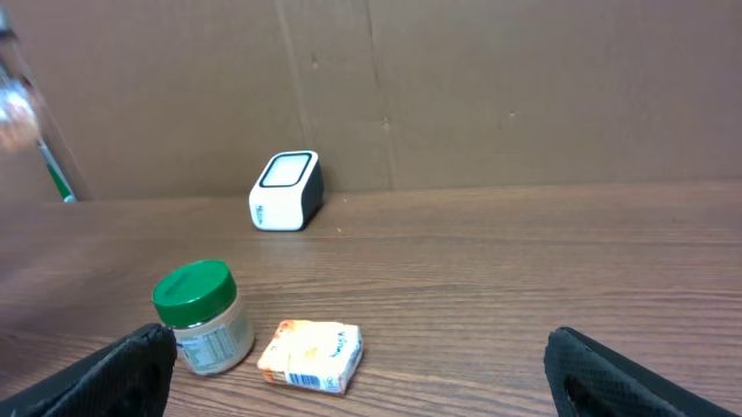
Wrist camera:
Straight-line range from the fingertips to the green-lidded jar: 10.0 inches.
